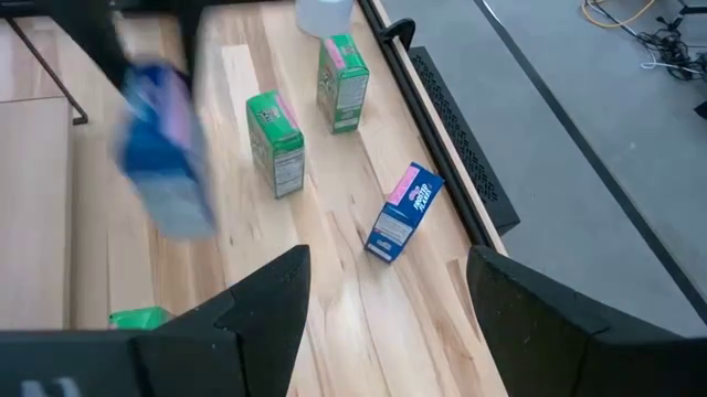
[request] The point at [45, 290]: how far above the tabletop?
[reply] 45 mm
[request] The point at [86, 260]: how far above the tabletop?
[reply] 0 mm
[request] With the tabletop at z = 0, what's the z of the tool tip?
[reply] 340 mm
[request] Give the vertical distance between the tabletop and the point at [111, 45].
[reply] 277 mm
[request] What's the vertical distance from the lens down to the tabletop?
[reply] 443 mm
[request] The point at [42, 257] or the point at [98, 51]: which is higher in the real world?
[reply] The point at [98, 51]
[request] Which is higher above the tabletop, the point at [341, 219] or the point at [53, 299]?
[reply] The point at [53, 299]
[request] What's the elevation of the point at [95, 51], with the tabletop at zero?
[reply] 278 mm
